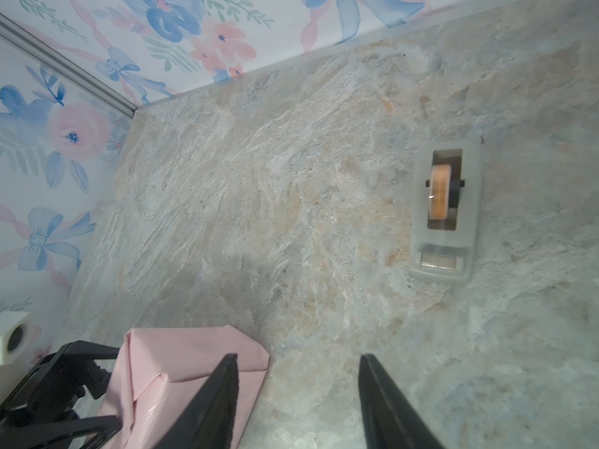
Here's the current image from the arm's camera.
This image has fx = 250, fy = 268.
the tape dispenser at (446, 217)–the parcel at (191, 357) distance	0.264 m
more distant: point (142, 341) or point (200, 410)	point (142, 341)
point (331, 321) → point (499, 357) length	0.152 m
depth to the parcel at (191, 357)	0.241 m
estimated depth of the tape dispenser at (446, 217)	0.220 m
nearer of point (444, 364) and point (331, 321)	point (444, 364)
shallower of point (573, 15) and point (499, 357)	point (499, 357)
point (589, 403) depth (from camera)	0.182 m
